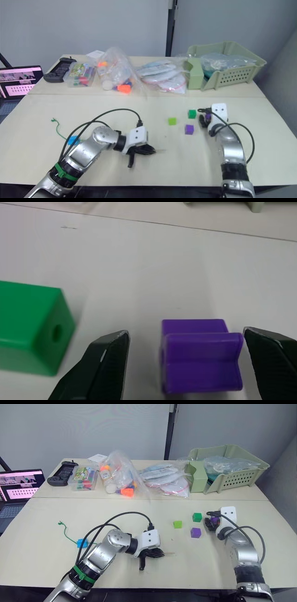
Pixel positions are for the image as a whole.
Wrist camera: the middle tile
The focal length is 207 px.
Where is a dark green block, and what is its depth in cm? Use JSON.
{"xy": [30, 328], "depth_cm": 7.4}
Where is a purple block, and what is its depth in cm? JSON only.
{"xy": [203, 354], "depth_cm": 8.1}
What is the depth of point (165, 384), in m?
0.08
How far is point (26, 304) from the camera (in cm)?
7.8
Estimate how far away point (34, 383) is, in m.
0.09
